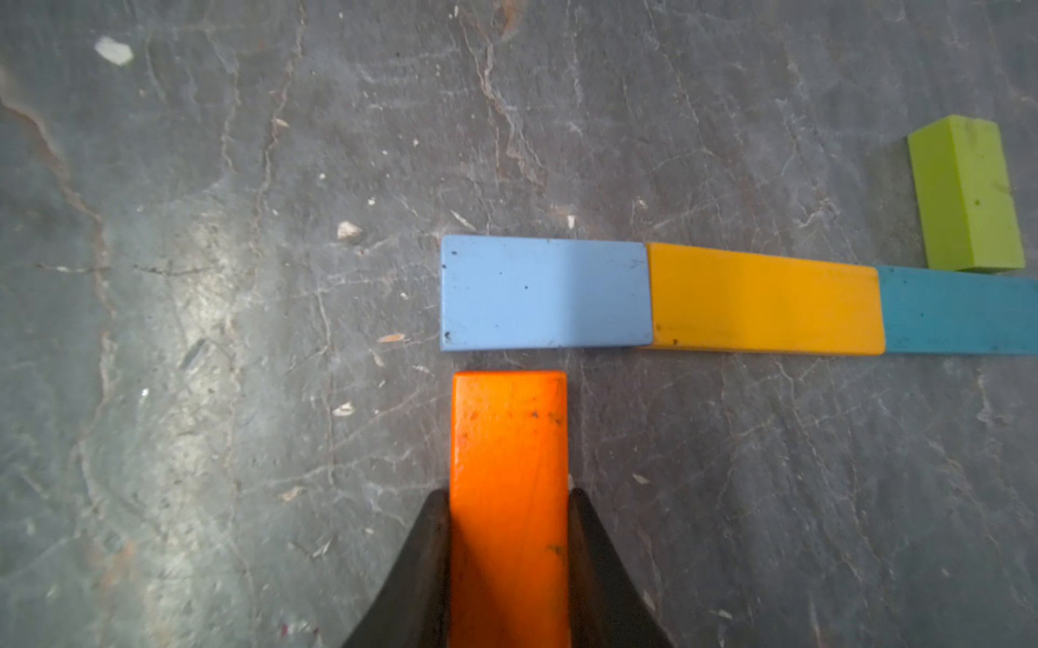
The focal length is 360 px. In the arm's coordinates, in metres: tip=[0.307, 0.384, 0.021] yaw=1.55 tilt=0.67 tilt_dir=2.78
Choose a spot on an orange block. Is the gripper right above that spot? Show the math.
Orange block: pixel (509, 438)
Where the gripper would land: (512, 521)
Offset right in the image ≈ -0.003 m
Offset up in the image ≈ 0.022 m
Image right, in the arm's axes = (cos(yaw), sin(yaw)) = (cos(1.55), sin(1.55)) = (0.021, 1.000)
Image up, in the arm's axes = (-sin(yaw), cos(yaw)) = (-1.000, 0.021)
Move = offset right * image right + offset up * image up = -0.003 * (0.021, 1.000) + 0.022 * (-1.000, 0.021) = (-0.022, -0.003) m
Goal = tip + move = (0.307, 0.384) + (-0.022, -0.003) = (0.285, 0.381) m
Distance to move = sqrt((-0.022)^2 + (-0.003)^2) = 0.022 m
Lined up (within 0.02 m)? 0.022 >= 0.02, so no
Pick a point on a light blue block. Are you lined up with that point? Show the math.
Light blue block: pixel (544, 292)
Where the gripper would land: (512, 521)
Offset right in the image ≈ 0.007 m
Offset up in the image ≈ 0.056 m
Image right, in the arm's axes = (cos(yaw), sin(yaw)) = (cos(1.55), sin(1.55)) = (0.021, 1.000)
Image up, in the arm's axes = (-sin(yaw), cos(yaw)) = (-1.000, 0.021)
Move = offset right * image right + offset up * image up = 0.007 * (0.021, 1.000) + 0.056 * (-1.000, 0.021) = (-0.056, 0.008) m
Goal = tip + move = (0.307, 0.384) + (-0.056, 0.008) = (0.251, 0.392) m
Distance to move = sqrt((-0.056)^2 + 0.008^2) = 0.057 m
Lined up (within 0.02 m)? 0.057 >= 0.02, so no
